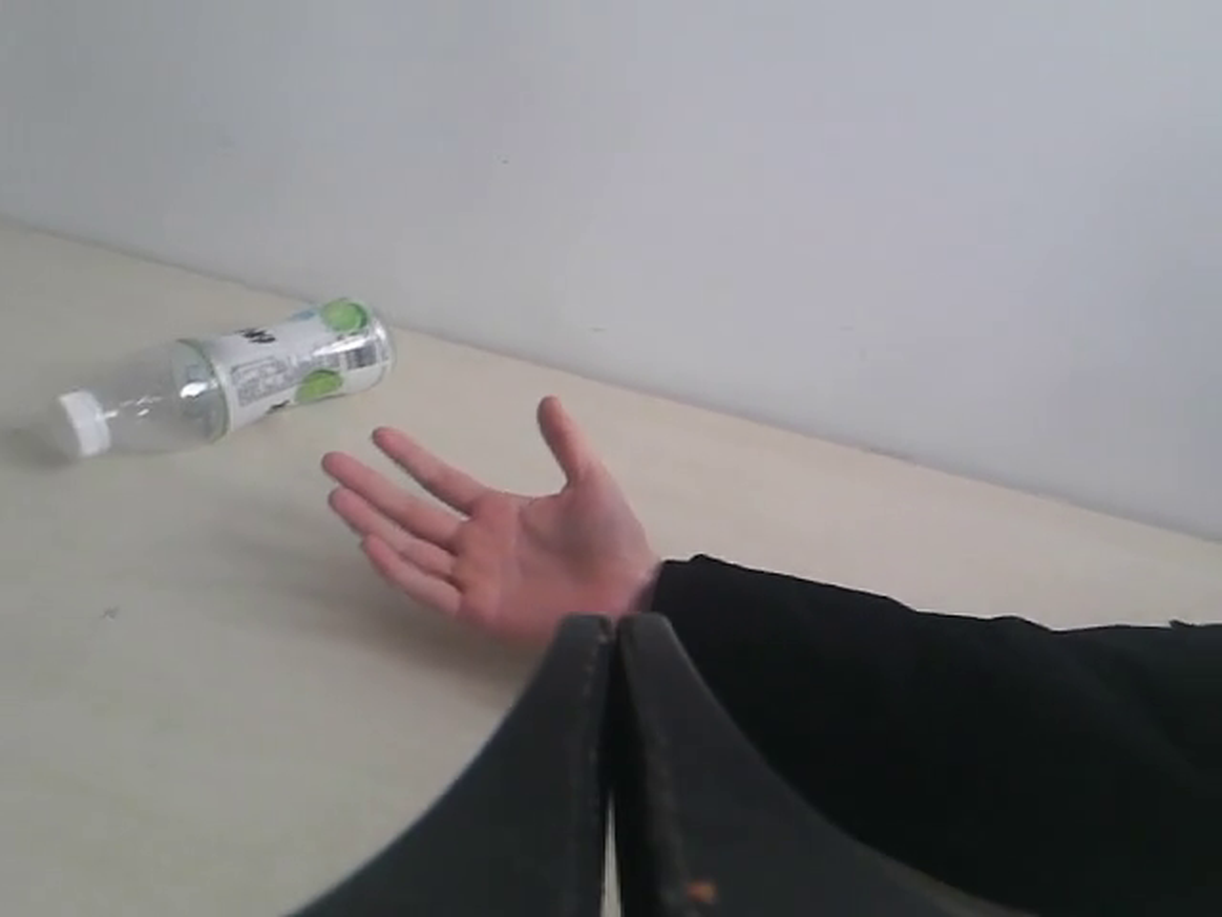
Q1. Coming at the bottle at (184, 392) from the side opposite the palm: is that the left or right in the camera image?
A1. left

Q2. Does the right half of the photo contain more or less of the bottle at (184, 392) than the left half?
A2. less

